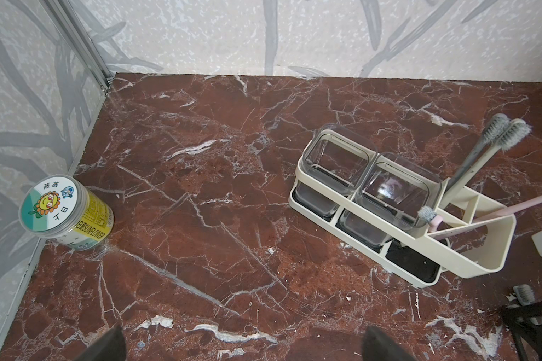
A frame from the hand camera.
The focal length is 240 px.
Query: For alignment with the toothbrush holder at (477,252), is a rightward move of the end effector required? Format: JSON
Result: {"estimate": true}
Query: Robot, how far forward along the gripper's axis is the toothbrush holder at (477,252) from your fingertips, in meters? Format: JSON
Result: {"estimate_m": 0.161}
